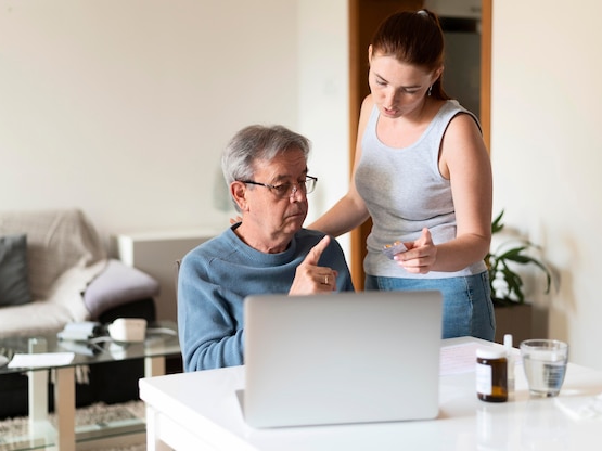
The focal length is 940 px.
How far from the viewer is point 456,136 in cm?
219

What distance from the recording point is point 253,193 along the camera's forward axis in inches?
84.1

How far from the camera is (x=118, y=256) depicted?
511 centimetres

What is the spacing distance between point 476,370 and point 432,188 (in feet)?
2.18

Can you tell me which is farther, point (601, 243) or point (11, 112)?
point (11, 112)

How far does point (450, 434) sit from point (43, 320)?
307 centimetres

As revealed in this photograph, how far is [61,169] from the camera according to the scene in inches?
199

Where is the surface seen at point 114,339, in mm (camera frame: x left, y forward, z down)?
(736, 3712, 451)

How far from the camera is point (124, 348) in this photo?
364 centimetres

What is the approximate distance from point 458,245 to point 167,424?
0.75 metres

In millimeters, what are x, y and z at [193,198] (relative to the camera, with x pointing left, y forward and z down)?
(619, 5428, -153)

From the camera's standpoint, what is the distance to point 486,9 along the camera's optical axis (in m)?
4.21

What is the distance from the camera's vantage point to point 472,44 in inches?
229

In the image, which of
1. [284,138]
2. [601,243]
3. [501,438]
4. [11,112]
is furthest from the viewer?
[11,112]

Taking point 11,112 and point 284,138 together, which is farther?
point 11,112

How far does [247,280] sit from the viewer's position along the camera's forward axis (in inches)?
82.3

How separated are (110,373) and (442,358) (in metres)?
2.47

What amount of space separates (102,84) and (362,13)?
1.47 m

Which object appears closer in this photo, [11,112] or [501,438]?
[501,438]

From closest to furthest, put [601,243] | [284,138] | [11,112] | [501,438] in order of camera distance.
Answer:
[501,438]
[284,138]
[601,243]
[11,112]

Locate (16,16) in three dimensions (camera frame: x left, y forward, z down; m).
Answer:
(1.48, 4.90, -1.09)

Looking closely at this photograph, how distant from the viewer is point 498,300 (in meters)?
4.02

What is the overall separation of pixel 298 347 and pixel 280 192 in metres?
0.72
